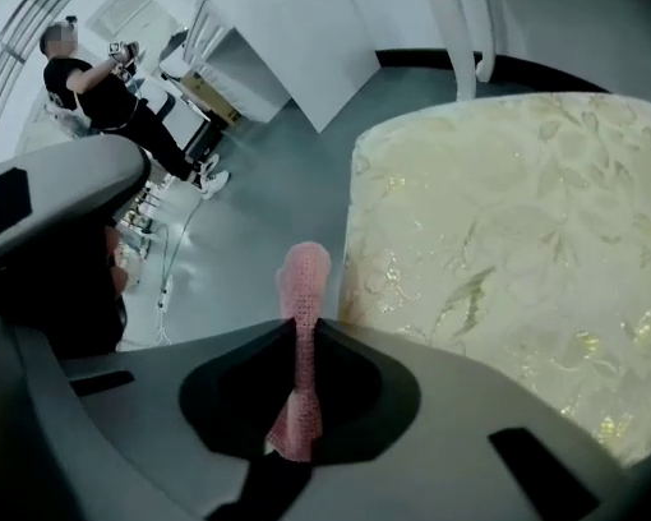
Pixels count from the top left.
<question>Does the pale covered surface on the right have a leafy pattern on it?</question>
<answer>Yes, it has a pattern of leaves with shiny gold accents.</answer>
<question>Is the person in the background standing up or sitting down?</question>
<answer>The person is standing up.</answer>
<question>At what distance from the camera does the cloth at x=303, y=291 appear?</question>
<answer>105 mm</answer>
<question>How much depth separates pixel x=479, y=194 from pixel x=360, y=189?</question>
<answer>43 mm</answer>
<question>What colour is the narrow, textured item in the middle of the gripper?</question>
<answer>Pink</answer>
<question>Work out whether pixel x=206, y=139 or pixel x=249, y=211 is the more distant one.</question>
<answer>Pixel x=206, y=139</answer>
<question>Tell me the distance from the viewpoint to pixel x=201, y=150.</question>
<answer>1479 mm</answer>
